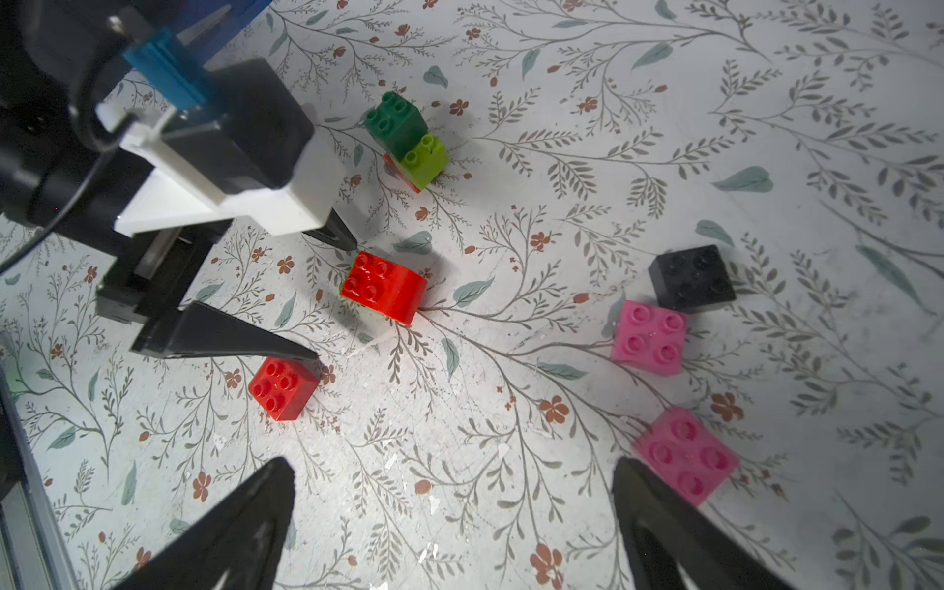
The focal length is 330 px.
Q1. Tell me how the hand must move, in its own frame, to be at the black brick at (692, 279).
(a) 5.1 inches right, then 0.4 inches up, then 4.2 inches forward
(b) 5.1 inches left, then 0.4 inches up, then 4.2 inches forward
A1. a

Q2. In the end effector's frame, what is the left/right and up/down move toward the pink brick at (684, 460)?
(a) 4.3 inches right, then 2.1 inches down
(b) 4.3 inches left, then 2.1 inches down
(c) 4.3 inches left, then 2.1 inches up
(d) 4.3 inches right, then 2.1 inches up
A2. a

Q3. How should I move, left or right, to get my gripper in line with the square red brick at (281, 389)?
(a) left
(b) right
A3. a

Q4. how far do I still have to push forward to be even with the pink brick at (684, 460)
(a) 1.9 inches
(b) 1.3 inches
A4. a

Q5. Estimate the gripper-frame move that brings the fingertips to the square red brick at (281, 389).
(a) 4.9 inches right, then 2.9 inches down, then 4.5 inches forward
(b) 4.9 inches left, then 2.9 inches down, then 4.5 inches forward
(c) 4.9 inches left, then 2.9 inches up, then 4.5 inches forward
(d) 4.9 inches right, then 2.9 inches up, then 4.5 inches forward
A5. b

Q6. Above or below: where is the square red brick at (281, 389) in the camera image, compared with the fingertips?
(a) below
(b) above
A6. b

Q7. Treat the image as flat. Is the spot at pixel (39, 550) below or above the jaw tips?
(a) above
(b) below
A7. b

